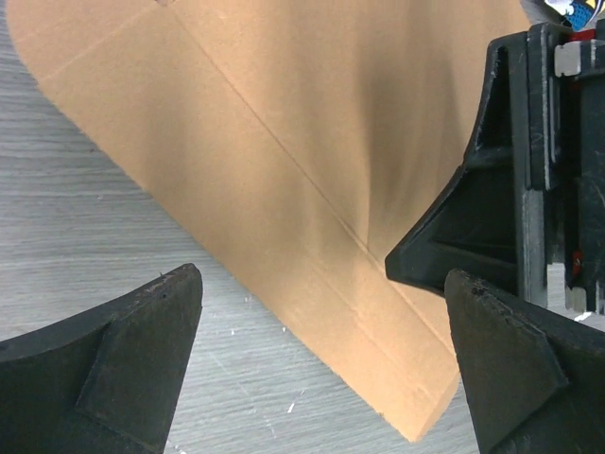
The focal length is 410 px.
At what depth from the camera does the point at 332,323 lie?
0.27 meters

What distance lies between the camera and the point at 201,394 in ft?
0.86

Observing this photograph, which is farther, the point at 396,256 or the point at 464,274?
the point at 396,256

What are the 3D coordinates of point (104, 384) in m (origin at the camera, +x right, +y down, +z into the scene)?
(-0.041, 0.033, 0.087)

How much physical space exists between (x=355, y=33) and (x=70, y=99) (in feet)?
0.55

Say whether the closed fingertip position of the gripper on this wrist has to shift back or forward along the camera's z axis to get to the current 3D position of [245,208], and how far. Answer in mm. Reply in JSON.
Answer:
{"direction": "forward", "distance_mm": 98}

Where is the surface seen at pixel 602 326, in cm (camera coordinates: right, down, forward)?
(31.1, 10.4, 40.0)

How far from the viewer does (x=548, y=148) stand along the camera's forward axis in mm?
125

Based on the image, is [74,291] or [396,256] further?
[74,291]

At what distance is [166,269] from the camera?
248 mm

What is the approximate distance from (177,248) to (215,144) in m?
0.07

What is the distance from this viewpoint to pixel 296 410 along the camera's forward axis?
0.942 feet

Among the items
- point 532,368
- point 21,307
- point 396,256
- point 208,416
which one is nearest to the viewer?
point 532,368

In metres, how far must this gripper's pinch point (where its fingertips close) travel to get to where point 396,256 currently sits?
0.06

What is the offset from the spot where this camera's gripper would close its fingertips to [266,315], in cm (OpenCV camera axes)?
(-3.1, 4.0, 12.4)

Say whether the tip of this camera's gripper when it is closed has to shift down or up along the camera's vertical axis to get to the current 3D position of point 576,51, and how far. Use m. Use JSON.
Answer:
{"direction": "up", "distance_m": 0.070}

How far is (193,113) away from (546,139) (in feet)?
0.58

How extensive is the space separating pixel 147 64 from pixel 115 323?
0.560 ft

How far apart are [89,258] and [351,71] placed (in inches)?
7.49

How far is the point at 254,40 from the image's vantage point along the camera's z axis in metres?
0.24

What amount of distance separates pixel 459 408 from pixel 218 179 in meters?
0.28

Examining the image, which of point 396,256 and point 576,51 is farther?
point 396,256

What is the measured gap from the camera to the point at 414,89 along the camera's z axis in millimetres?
274

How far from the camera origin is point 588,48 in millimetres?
111

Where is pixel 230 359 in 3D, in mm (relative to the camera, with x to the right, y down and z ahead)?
(-46, 86, 267)

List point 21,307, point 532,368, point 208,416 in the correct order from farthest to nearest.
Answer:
point 208,416 > point 21,307 > point 532,368

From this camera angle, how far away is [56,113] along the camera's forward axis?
0.22m
